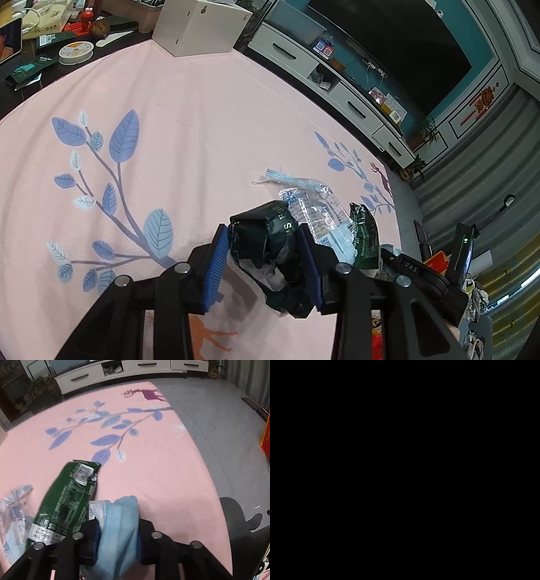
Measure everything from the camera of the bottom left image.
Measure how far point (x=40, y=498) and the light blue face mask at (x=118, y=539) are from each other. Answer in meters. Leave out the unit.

0.148

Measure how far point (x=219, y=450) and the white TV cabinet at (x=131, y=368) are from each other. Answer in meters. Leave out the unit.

1.360

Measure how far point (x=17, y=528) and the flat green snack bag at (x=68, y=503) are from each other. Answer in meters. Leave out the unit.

0.079

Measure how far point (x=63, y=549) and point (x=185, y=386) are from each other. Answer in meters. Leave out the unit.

1.670

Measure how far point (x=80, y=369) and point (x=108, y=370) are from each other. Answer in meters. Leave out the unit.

0.339

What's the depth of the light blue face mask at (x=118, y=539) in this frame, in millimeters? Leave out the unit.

80

